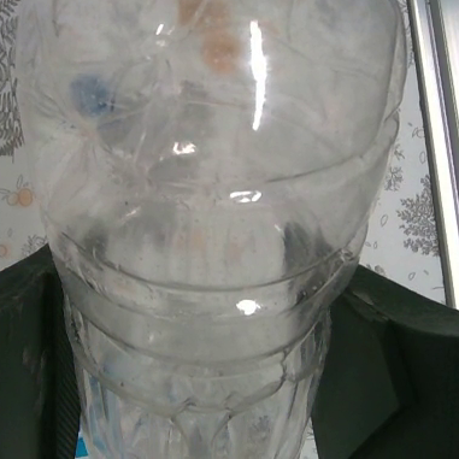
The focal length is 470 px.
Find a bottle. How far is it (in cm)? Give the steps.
Pixel: (275, 43)
Opposite edges: (31, 169), (384, 169)
Size in the image = 384 - 31 = 353 px
Real size ≈ 25.4 cm
Distance from the camera = focal length · real size / size in the image = 470 · 25.4 / 353 = 33.8 cm
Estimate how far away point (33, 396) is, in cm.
8.4
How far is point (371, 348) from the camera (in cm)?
7.0
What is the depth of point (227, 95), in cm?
33.4
